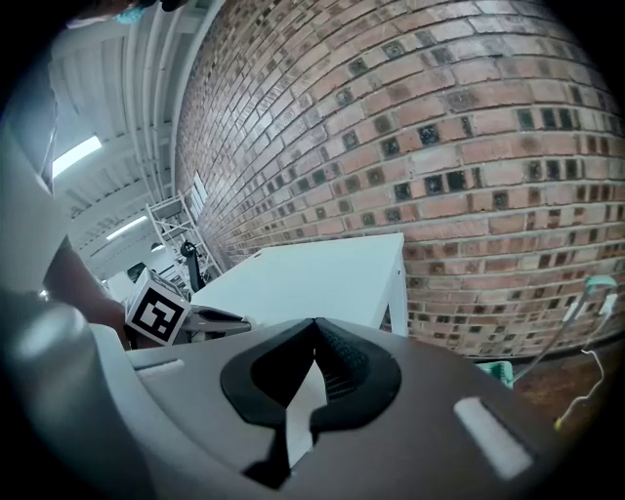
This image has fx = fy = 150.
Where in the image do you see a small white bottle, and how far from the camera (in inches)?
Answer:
Not visible.
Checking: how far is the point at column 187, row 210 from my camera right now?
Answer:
78.9 inches.
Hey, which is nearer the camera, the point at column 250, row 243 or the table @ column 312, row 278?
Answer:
The table @ column 312, row 278.
